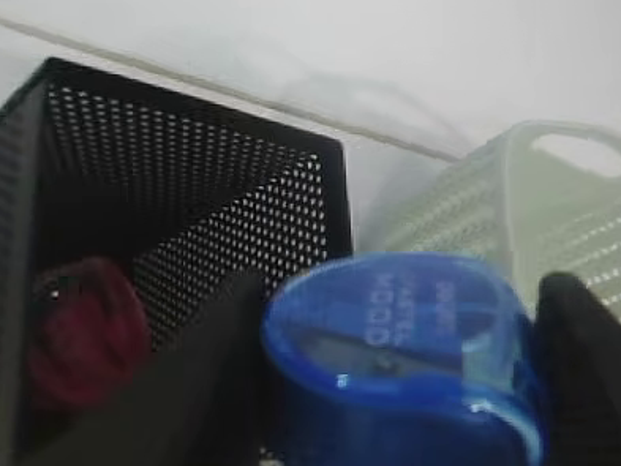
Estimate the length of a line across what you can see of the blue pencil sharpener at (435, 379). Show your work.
Actual size ≈ 3.3 cm
Edges: (272, 388), (534, 374)
Size in pixels = √((534 - 272)² + (388 - 374)²) = 262 px
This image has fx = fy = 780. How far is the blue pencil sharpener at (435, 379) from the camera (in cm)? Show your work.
Depth = focal length · actual size / size in pixels = 780 · 3.3 / 262 = 9.8 cm
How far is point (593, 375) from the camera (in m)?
0.091
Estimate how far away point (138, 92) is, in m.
0.154
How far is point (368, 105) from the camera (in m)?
0.376
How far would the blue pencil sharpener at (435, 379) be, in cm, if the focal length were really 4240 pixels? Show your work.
Depth = focal length · actual size / size in pixels = 4240 · 3.3 / 262 = 53.4 cm
